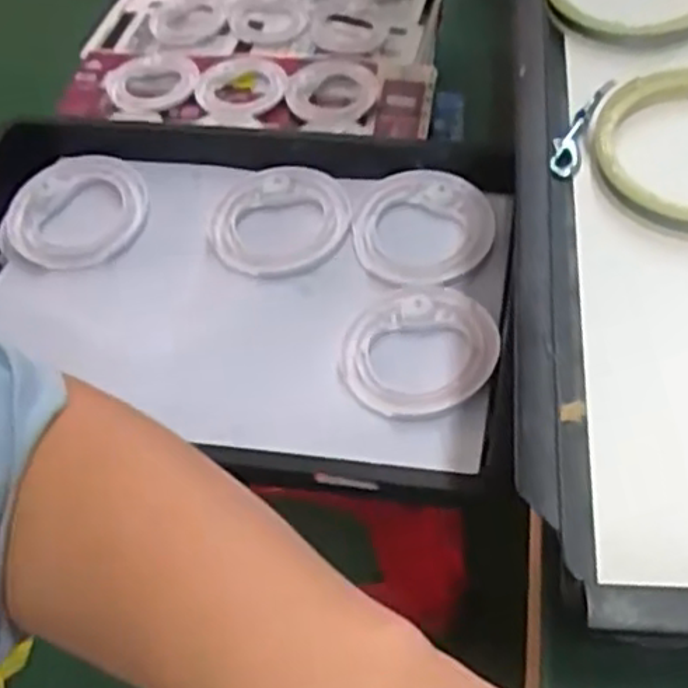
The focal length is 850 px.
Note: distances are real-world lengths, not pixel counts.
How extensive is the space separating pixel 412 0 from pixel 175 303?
0.91 meters

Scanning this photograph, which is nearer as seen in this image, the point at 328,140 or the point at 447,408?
the point at 447,408

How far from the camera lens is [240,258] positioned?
0.82 metres

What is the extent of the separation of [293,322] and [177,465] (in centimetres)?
48.0

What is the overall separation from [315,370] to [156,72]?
758 mm

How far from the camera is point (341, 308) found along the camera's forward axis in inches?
30.86

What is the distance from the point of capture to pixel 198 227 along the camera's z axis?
2.771 ft

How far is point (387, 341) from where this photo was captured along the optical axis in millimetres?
748

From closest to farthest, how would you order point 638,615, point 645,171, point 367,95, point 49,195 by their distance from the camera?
point 638,615
point 645,171
point 49,195
point 367,95

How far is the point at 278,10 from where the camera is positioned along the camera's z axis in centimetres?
141.1

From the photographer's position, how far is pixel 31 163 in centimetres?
90.9

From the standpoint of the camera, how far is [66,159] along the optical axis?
2.975 ft

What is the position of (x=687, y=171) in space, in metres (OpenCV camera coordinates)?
(0.214, -0.108, 0.507)

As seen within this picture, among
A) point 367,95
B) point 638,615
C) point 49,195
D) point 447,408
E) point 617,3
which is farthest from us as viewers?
point 367,95

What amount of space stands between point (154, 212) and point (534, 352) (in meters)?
0.60

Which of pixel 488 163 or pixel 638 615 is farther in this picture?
pixel 488 163

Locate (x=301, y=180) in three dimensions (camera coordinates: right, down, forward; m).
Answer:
(-0.040, -0.166, 0.858)

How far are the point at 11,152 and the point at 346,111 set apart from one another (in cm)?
51.8

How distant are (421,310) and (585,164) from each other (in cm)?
28.6

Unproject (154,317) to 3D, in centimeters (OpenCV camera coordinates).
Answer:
(-17.5, -2.7, 82.5)

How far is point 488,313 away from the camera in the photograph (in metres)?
0.74

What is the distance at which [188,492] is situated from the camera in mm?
313
